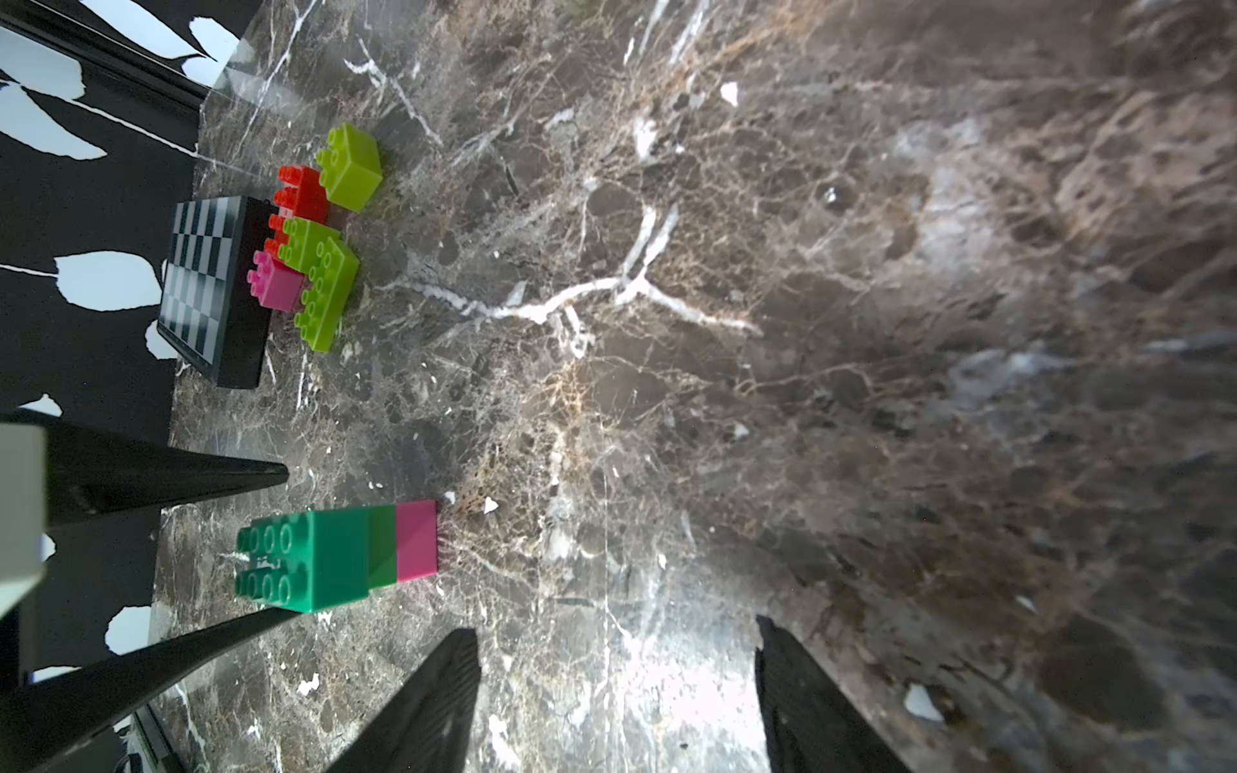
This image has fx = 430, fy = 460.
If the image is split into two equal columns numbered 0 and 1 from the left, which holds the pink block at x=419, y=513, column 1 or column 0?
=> column 0
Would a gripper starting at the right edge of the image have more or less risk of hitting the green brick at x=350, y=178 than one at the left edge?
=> less
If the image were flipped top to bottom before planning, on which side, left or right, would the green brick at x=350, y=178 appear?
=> left
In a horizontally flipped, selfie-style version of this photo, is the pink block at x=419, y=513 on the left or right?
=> right
